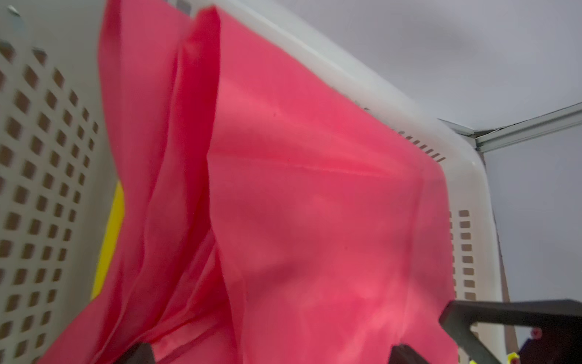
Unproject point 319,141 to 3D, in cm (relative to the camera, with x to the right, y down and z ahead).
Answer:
(1.5, -1.9, 13.7)

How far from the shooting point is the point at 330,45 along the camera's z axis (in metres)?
0.151

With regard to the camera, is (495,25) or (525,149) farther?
(525,149)

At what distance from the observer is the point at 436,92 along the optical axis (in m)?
0.367

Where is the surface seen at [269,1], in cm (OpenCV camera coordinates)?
(-1.1, -8.3, 13.1)

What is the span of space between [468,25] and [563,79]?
0.250 meters

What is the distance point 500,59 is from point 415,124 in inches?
7.72

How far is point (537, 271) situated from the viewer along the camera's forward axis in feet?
1.768

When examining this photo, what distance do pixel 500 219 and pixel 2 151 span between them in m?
0.774

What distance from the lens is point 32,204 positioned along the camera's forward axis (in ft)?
0.317

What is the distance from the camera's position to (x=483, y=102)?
424 millimetres

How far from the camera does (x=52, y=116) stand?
0.335 ft

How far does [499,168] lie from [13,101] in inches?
30.30

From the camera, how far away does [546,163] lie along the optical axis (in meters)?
0.547

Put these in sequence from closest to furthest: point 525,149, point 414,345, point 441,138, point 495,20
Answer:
point 414,345 < point 441,138 < point 495,20 < point 525,149

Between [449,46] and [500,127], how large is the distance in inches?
15.39

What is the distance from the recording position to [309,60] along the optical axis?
14.5cm

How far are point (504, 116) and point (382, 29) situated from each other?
0.399 meters

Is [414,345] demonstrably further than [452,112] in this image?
No

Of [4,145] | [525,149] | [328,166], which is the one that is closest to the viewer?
[4,145]

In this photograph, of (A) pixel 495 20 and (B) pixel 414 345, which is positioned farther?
(A) pixel 495 20

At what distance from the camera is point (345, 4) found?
20.9 cm

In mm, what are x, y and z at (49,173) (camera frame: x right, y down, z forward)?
(-110, -3, 105)
